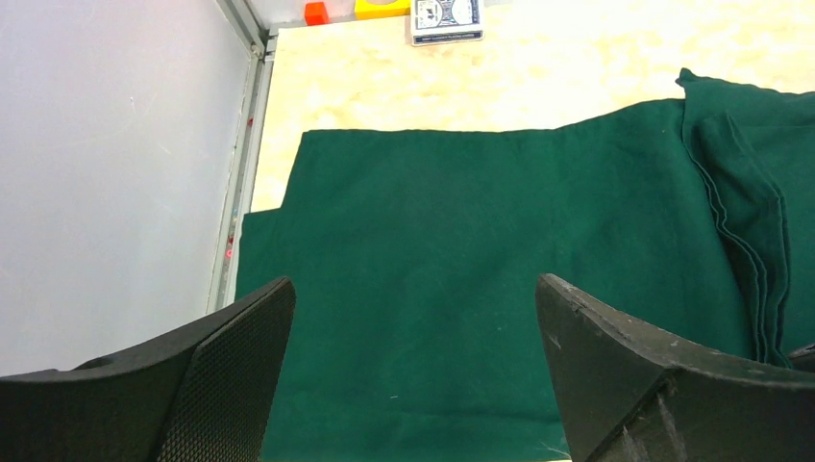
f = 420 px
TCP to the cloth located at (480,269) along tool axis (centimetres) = 14.3
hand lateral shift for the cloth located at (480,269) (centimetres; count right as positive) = +6.1
